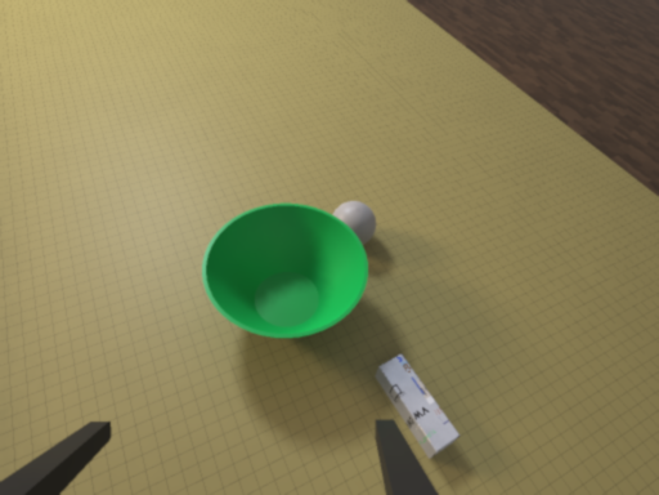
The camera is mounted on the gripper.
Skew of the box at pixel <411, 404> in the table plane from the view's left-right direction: 59°
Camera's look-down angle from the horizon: 51°
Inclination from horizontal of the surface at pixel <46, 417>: 0°
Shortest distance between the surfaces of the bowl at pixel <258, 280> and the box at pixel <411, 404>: 6.3 cm
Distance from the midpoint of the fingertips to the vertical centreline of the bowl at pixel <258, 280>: 21.5 cm
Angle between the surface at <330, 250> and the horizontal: 57°
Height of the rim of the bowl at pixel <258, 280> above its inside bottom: 6.8 cm
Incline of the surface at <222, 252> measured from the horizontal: 62°
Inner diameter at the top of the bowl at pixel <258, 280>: 15.8 cm
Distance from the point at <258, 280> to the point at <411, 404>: 21.2 cm
